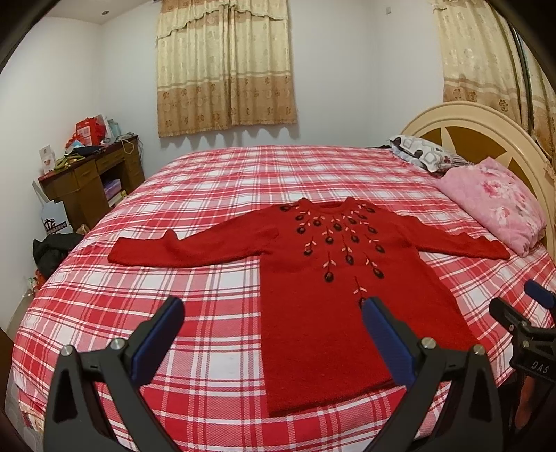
<question>From where this photo was taken, how far away is the point at 106,330 (meters)? Tell me briefly.</question>
<answer>Estimated at 0.251m.</answer>
<question>From where this photo was taken, how far away is the point at 374,301 (meters)? Tell me briefly.</question>
<answer>Estimated at 0.097m.</answer>
<question>From where this photo was taken, how far away is the point at 362,379 (meters)? Tell me briefly.</question>
<answer>Estimated at 0.205m.</answer>
<question>From where this photo was taken, how far away is the point at 161,379 (meters)? Tell me briefly.</question>
<answer>Estimated at 0.211m.</answer>
<question>From where this photo was taken, how far away is the point at 233,75 (meters)? Tell me briefly.</question>
<answer>Estimated at 1.592m.</answer>
<question>From where this photo was taken, how far away is the point at 143,112 (meters)? Tell me briefly.</question>
<answer>Estimated at 1.738m.</answer>
